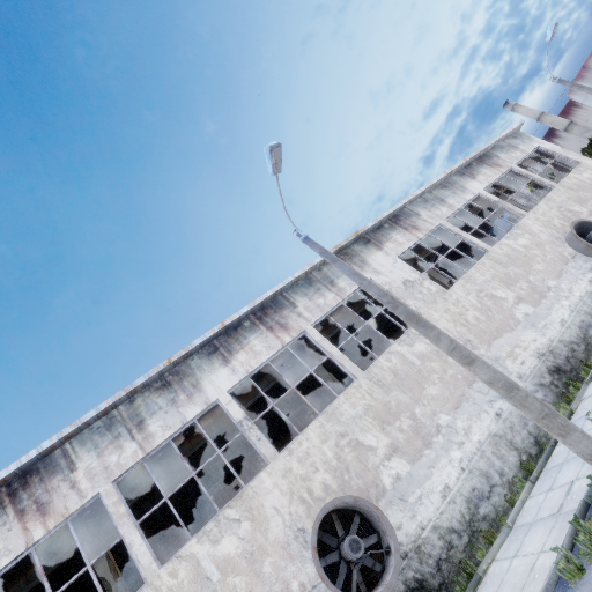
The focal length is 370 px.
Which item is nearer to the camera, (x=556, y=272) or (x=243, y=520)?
(x=243, y=520)

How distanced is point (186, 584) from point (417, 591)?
5731 millimetres

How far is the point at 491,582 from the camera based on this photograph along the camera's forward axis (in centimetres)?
916

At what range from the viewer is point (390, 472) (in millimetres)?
11545

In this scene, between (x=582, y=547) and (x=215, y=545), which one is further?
(x=215, y=545)

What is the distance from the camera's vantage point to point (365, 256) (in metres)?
17.1

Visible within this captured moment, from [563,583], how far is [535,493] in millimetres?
4106

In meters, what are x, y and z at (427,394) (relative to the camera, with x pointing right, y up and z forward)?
(4.41, -3.33, 13.21)

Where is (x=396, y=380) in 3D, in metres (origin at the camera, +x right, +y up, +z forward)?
(3.43, -2.92, 13.41)

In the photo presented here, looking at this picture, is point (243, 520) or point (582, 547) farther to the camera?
point (243, 520)

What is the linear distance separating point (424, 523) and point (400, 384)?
13.2ft

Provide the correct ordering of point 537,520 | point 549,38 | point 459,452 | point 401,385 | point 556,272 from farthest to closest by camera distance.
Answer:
1. point 549,38
2. point 556,272
3. point 401,385
4. point 459,452
5. point 537,520

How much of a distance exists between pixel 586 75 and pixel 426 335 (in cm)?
7631

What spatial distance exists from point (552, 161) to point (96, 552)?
3063 cm

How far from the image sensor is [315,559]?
951 cm

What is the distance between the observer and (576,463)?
9891 millimetres

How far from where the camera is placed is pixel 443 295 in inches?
633

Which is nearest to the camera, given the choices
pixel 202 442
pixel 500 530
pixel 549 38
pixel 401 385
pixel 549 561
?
pixel 549 561

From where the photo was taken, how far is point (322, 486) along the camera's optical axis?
11106 millimetres

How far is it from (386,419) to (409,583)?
4.10m

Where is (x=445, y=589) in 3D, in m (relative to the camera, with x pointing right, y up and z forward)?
(3.68, -7.28, 10.01)

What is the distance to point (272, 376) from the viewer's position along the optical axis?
638 inches

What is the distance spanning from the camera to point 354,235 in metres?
17.3
